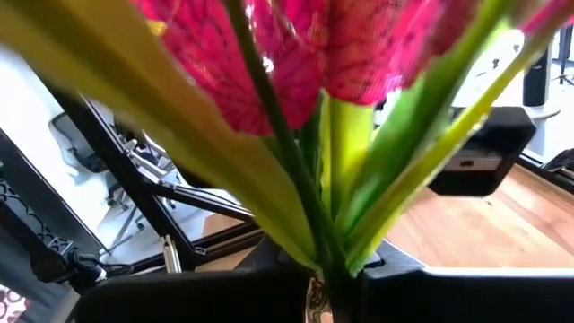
How far away does the surface at 87,157 sit from the point where this was shot?
[1] 2.974 m
[2] 4.190 m
1
Tell me the distance between the camera and the surface at 74,169.
[1] 0.985 m
[2] 2.901 m
[3] 1.691 m
2
In this image, which is closer: the surface at 507,254 or the surface at 160,292?
[1] the surface at 160,292
[2] the surface at 507,254
1
What's the range from the camera to the surface at 457,231?
[1] 4.187 m
[2] 2.067 m
[3] 0.504 m
[4] 1.021 m
3
What's the distance to the surface at 286,230 from the camera position?
[1] 0.074 m
[2] 0.047 m
1
camera to the surface at 474,308 distance pls
[1] 0.037 m
[2] 0.017 m
1
